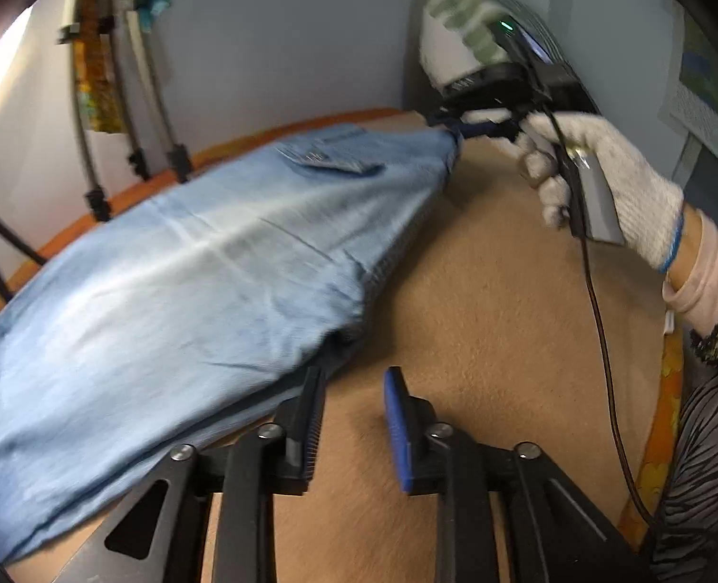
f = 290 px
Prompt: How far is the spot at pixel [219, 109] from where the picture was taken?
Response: 36.5 cm

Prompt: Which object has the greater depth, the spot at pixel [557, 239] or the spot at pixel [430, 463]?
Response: the spot at pixel [557, 239]

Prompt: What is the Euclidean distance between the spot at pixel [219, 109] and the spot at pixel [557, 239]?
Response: 49.4 cm

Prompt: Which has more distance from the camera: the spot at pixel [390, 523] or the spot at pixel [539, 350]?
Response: the spot at pixel [539, 350]

